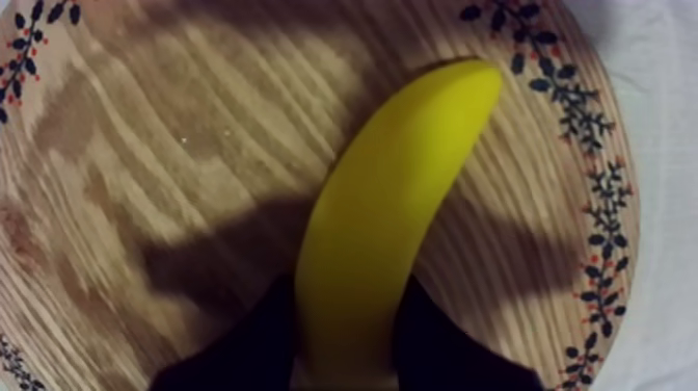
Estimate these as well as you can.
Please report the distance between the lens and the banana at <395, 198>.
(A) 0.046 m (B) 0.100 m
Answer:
B
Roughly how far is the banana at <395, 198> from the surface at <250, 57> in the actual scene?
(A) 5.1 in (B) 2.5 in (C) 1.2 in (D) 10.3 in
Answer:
B
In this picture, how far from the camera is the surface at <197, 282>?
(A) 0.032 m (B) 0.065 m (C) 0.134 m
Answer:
C
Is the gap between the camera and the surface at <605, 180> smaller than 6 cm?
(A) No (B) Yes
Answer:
A
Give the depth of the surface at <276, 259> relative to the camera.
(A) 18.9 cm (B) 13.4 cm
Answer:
B
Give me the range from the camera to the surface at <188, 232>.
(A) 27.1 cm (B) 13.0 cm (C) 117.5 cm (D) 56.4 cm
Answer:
B
